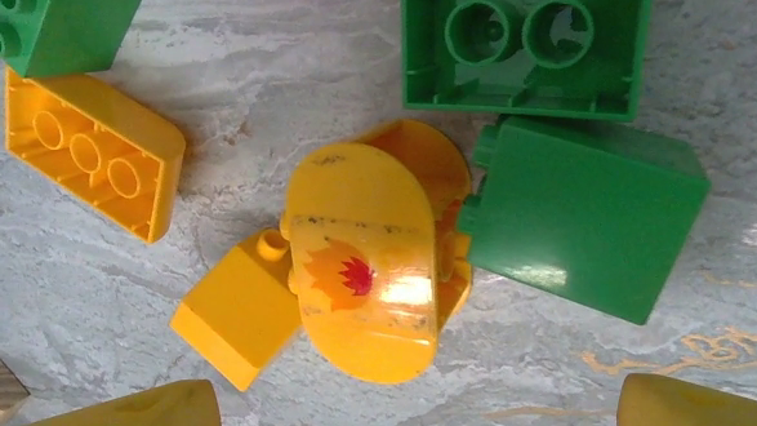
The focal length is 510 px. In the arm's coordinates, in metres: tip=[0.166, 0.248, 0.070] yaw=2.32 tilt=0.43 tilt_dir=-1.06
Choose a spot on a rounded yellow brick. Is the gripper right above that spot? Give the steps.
Rounded yellow brick: pixel (369, 269)
Spot straight below the gripper: (499, 274)
Error right in the image ≈ -0.022 m
Error up in the image ≈ 0.013 m
Image right, in the arm's axes = (cos(yaw), sin(yaw)) = (cos(2.32), sin(2.32)) = (-0.681, 0.732)
Image up, in the arm's axes = (-sin(yaw), cos(yaw)) = (-0.732, -0.681)
Move = error right · image right + error up · image up = -0.022 · (-0.681, 0.732) + 0.013 · (-0.732, -0.681) = (0.005, -0.025) m
Goal = tip + move = (0.166, 0.248) + (0.005, -0.025) = (0.171, 0.223) m
Distance to move = √(0.005² + (-0.025)²) = 0.025 m
Lined up (within 0.02 m)? 0.025 ≥ 0.02, so no
